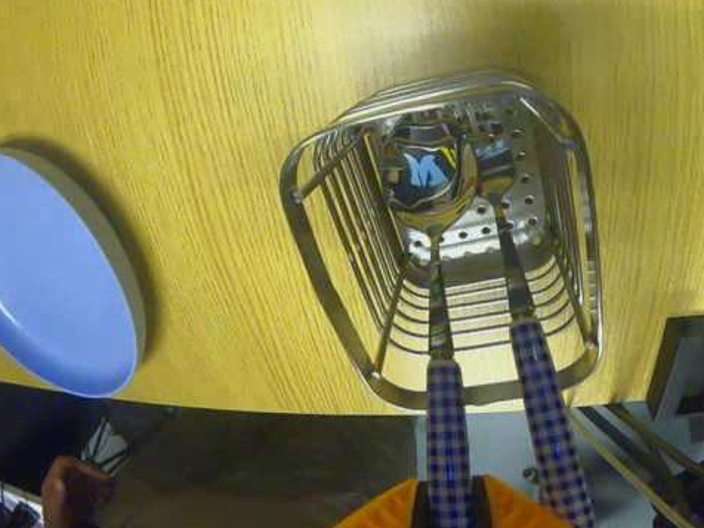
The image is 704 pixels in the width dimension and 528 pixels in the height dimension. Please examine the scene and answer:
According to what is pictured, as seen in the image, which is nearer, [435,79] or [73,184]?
[435,79]

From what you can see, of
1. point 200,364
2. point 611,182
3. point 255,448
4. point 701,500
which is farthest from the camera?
point 701,500

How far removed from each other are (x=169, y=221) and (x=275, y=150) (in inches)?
3.26

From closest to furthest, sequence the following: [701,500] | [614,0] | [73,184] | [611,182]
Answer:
[614,0] → [611,182] → [73,184] → [701,500]

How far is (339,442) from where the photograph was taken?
0.512 metres

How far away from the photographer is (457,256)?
23.5 centimetres

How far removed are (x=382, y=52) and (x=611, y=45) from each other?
0.100m

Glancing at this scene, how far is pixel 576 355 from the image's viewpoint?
25.0cm

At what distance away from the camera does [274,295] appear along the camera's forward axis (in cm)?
27.6

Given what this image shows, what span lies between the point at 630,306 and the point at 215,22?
0.273 meters

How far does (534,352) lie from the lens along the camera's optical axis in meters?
0.138

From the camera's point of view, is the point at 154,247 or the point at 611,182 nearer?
the point at 611,182

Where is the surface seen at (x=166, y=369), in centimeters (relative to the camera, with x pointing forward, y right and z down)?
(33.2, -13.9, 8.4)

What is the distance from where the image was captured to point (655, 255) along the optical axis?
0.693ft

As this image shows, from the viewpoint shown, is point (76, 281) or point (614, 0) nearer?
point (614, 0)

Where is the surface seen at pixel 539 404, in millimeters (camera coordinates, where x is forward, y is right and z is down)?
(127, 53, 47)

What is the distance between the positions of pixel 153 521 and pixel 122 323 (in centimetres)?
24.5

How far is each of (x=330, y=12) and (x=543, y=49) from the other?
0.309 feet

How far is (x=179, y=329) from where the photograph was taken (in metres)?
0.307

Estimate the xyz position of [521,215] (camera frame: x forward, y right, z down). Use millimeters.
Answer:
(214, 78, -27)

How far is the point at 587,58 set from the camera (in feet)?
0.570

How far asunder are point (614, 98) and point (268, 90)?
15.7 cm

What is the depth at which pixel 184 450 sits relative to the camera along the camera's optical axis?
0.498 metres
